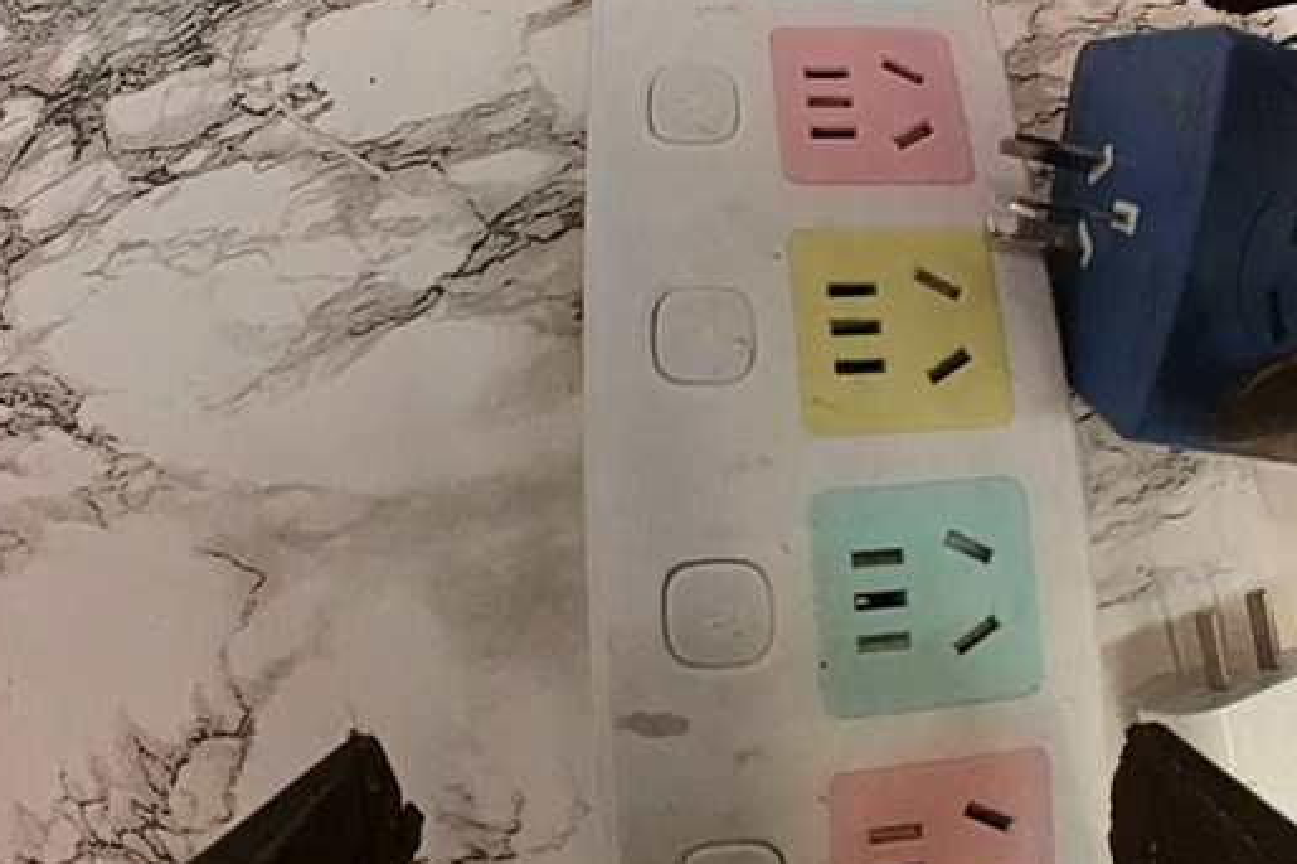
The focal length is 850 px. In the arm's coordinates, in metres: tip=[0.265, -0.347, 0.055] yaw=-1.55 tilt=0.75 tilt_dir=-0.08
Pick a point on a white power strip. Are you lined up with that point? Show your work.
White power strip: pixel (847, 671)
Where the gripper would land if lowered straight down: (746, 767)
Error right in the image: about 0.014 m
Error up in the image: about 0.013 m
Image right, in the arm's axes = (cos(yaw), sin(yaw)) = (cos(-1.55), sin(-1.55)) = (0.021, -1.000)
Image up, in the arm's axes = (-sin(yaw), cos(yaw)) = (1.000, 0.021)
Move = error right * image right + error up * image up = 0.014 * (0.021, -1.000) + 0.013 * (1.000, 0.021) = (0.013, -0.014) m
New position = tip + move = (0.265, -0.347) + (0.013, -0.014) = (0.278, -0.361) m
Length of the move = sqrt(0.013^2 + (-0.014)^2) = 0.019 m
Lined up (within 0.02 m)? 0.019 < 0.02, so yes
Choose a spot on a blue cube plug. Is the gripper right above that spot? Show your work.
Blue cube plug: pixel (1278, 182)
Where the gripper would land if lowered straight down: (746, 767)
Error right in the image: about 0.070 m
Error up in the image: about 0.072 m
Image right, in the arm's axes = (cos(yaw), sin(yaw)) = (cos(-1.55), sin(-1.55)) = (0.021, -1.000)
Image up, in the arm's axes = (-sin(yaw), cos(yaw)) = (1.000, 0.021)
Move = error right * image right + error up * image up = 0.070 * (0.021, -1.000) + 0.072 * (1.000, 0.021) = (0.073, -0.068) m
New position = tip + move = (0.265, -0.347) + (0.073, -0.068) = (0.338, -0.415) m
Length of the move = sqrt(0.073^2 + (-0.068)^2) = 0.100 m
Lined up (within 0.02 m)? 0.100 >= 0.02, so no
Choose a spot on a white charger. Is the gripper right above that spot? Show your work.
White charger: pixel (1278, 724)
Where the gripper would land if lowered straight down: (746, 767)
Error right in the image: about 0.092 m
Error up in the image: about -0.005 m (measured parallel to the ground, though from here the point appears above the landing spot)
Image right, in the arm's axes = (cos(yaw), sin(yaw)) = (cos(-1.55), sin(-1.55)) = (0.021, -1.000)
Image up, in the arm's axes = (-sin(yaw), cos(yaw)) = (1.000, 0.021)
Move = error right * image right + error up * image up = 0.092 * (0.021, -1.000) + (-0.005) * (1.000, 0.021) = (-0.003, -0.092) m
New position = tip + move = (0.265, -0.347) + (-0.003, -0.092) = (0.262, -0.439) m
Length of the move = sqrt((-0.003)^2 + (-0.092)^2) = 0.092 m
Lined up (within 0.02 m)? 0.092 >= 0.02, so no
